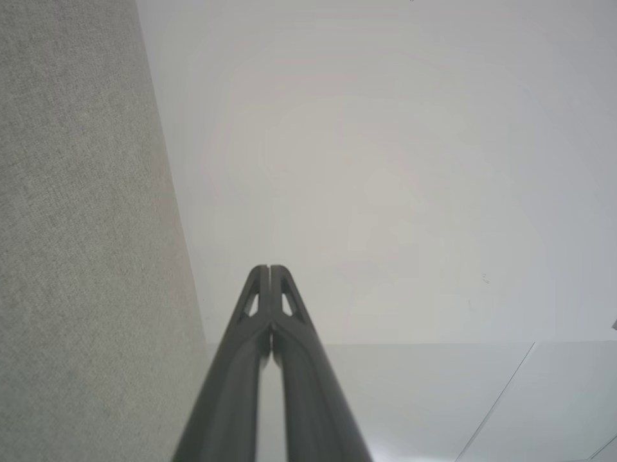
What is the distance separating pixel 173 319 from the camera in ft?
1.170

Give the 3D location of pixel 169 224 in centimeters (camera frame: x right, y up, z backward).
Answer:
(-16.3, 0.7, -35.6)

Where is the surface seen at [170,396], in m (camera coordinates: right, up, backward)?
(-0.155, -0.188, -0.343)

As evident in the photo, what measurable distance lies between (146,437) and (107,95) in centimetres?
31.1

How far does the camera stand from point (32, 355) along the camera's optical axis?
15.7 cm

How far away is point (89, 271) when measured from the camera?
20.5cm

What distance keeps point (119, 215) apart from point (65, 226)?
0.211 ft

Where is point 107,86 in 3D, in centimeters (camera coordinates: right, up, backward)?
(-16.1, 11.7, -23.3)

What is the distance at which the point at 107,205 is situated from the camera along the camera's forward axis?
228 millimetres

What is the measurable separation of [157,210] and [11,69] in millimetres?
191

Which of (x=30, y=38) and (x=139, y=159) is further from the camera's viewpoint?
(x=139, y=159)

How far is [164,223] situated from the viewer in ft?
1.111

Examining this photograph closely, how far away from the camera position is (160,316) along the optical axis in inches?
12.47

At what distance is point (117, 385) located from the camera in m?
0.236

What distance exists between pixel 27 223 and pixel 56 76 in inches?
3.78

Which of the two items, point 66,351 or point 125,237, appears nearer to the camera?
point 66,351

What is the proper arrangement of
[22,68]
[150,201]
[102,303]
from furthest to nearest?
[150,201] → [102,303] → [22,68]

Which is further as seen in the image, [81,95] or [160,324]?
[160,324]

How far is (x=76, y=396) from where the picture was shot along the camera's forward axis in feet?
0.625

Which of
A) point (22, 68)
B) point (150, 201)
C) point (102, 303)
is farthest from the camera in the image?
point (150, 201)

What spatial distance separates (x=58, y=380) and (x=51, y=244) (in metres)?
0.083

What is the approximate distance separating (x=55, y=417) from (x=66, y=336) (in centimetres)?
4.8

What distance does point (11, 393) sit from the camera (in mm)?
144
